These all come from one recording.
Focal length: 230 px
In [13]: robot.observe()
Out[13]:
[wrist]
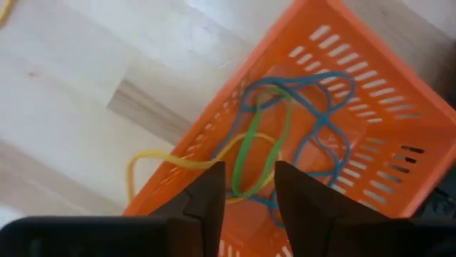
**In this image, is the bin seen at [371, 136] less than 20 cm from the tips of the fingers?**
Yes.

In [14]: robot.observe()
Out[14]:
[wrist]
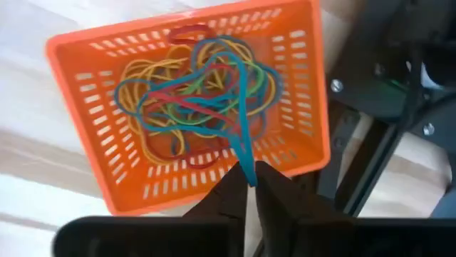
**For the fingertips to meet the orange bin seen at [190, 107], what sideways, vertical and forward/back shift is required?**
3.9 cm left, 1.1 cm up and 6.9 cm forward.

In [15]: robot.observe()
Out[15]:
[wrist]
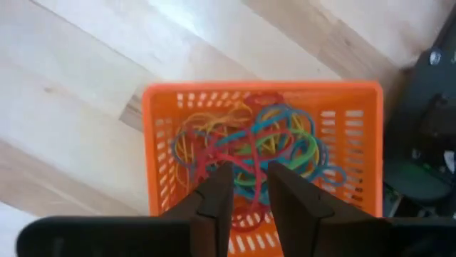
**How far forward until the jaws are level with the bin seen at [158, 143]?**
About 2.9 cm.

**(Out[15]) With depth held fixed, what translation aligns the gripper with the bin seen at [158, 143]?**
5.2 cm left and 0.1 cm up.

